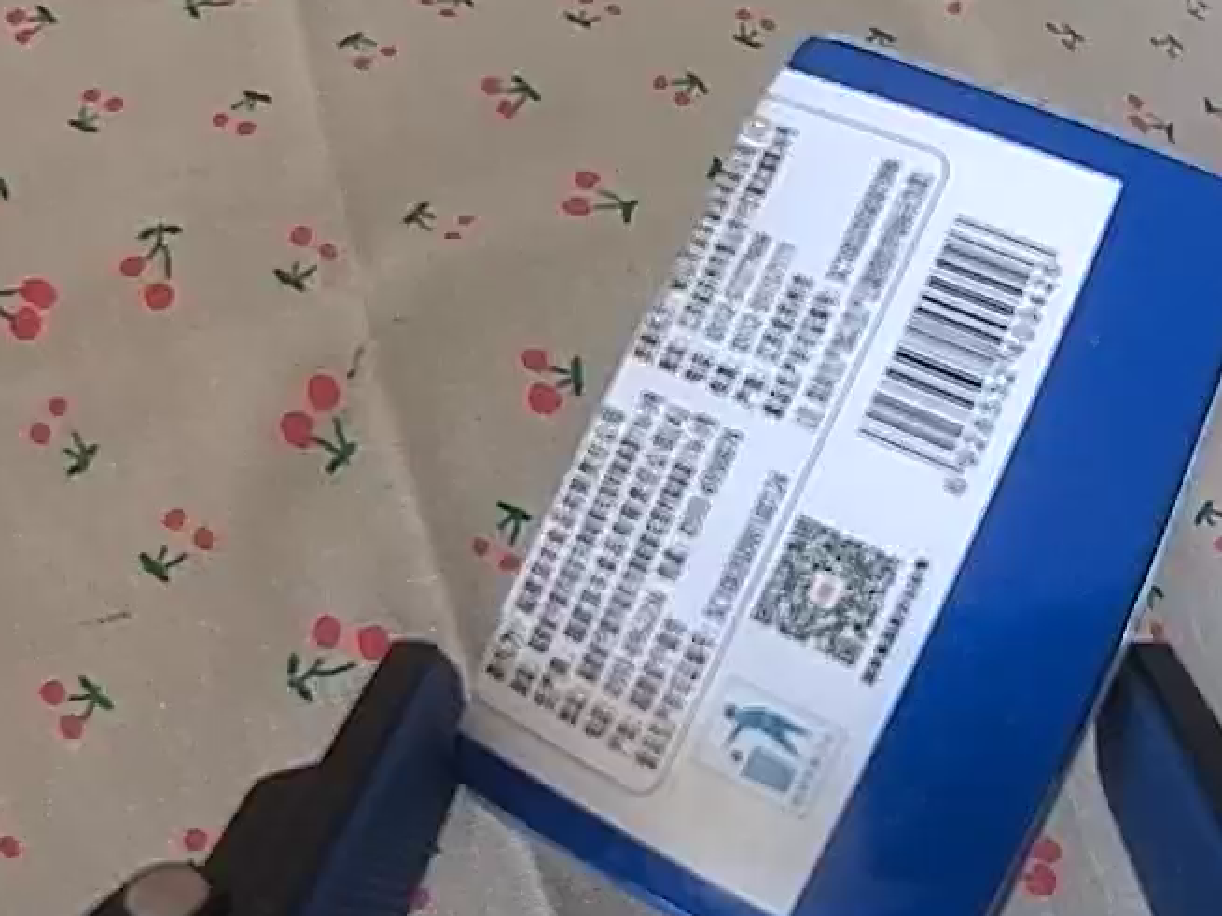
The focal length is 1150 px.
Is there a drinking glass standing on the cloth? No, there isn't one
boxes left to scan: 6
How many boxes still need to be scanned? There are 6 boxes left to scan.
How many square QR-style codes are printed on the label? Just one
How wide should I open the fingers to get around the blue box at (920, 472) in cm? approximately 5.3 cm
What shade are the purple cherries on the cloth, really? Red
